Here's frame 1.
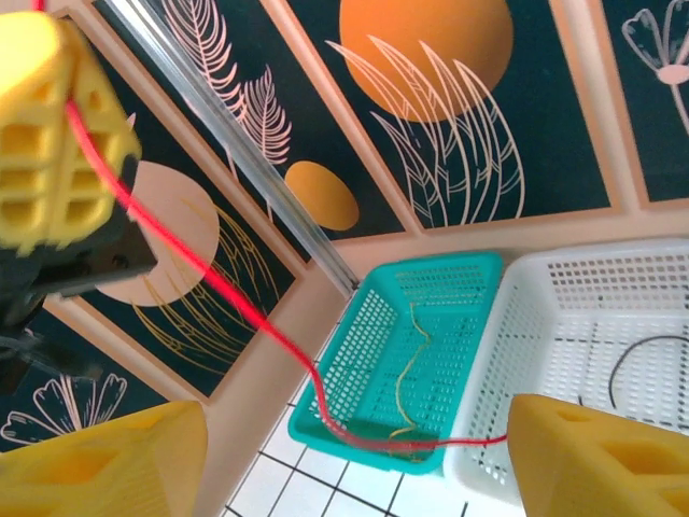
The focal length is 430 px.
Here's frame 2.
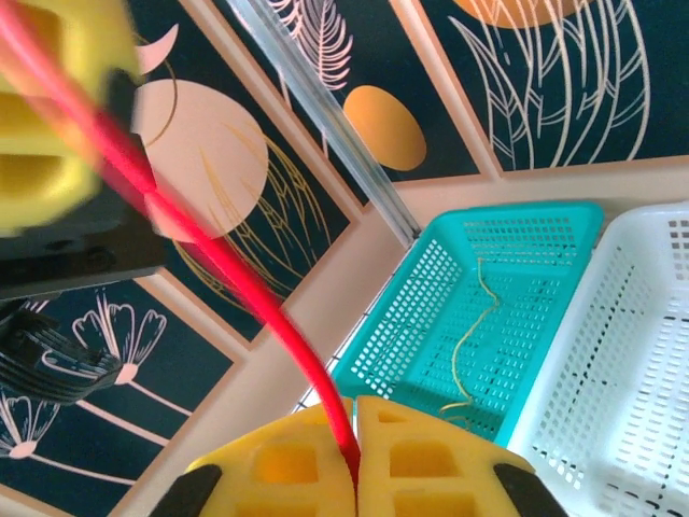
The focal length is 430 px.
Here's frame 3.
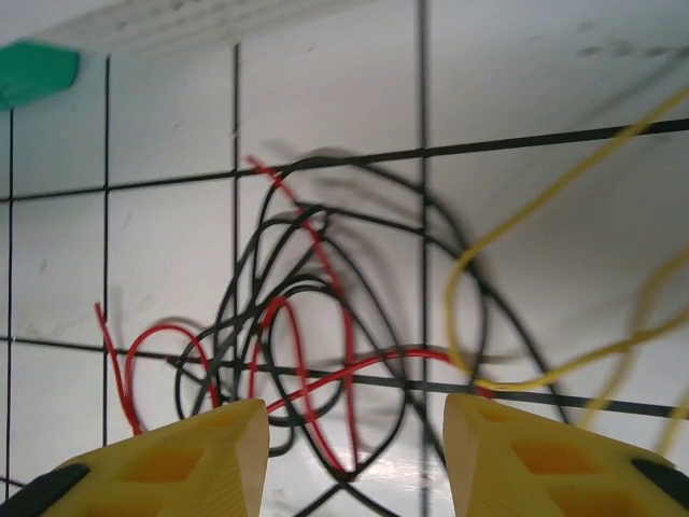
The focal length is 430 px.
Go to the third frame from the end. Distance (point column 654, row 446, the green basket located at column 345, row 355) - 66.3cm
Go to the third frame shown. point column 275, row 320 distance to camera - 21.1cm
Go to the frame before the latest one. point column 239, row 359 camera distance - 74.7cm
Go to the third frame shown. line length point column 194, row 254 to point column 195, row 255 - 0.1cm
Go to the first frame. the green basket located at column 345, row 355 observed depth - 71.7cm
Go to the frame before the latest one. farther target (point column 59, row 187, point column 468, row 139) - Point column 468, row 139
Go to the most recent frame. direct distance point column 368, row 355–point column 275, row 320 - 5.1cm
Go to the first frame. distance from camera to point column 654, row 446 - 6.9cm
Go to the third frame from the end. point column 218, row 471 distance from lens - 78.1cm
